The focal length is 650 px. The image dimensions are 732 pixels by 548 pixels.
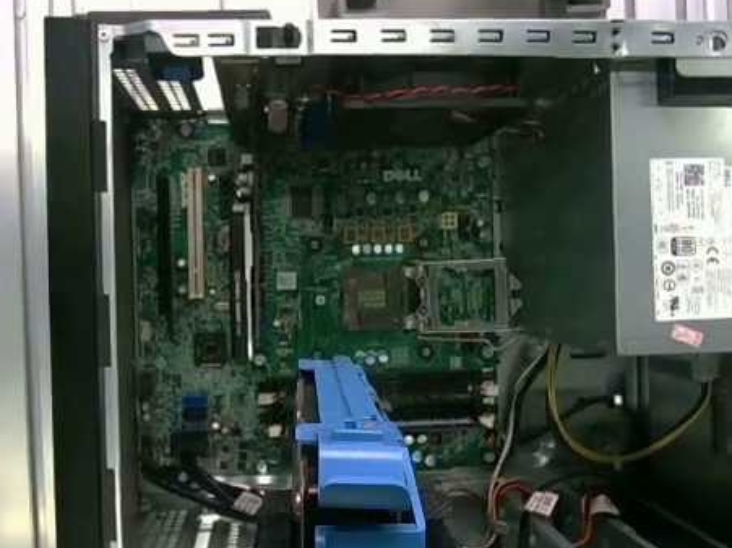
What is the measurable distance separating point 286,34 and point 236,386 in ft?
0.787

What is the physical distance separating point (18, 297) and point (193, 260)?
0.131 metres

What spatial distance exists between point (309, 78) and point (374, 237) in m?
0.148

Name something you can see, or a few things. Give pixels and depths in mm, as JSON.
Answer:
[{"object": "disk", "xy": [353, 467], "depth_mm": 131}, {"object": "motherboard", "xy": [330, 284], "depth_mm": 438}]

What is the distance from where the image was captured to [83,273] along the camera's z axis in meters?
0.264

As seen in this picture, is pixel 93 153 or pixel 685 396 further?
pixel 685 396

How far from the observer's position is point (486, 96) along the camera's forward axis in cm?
30.7

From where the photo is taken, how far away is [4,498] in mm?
423

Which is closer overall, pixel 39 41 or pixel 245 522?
pixel 245 522

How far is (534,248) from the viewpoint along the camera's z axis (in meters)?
0.408

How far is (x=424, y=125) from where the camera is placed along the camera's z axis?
342 mm

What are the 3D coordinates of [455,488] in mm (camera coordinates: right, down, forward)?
(62, 150, 455)

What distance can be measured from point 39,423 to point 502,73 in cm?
37.2

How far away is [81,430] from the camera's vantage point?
26.4cm

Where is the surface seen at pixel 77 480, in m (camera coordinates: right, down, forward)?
(-0.123, 0.088, 0.263)

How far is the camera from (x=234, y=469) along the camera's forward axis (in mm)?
425

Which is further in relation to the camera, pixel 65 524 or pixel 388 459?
pixel 65 524

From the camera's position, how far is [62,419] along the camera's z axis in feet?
0.860
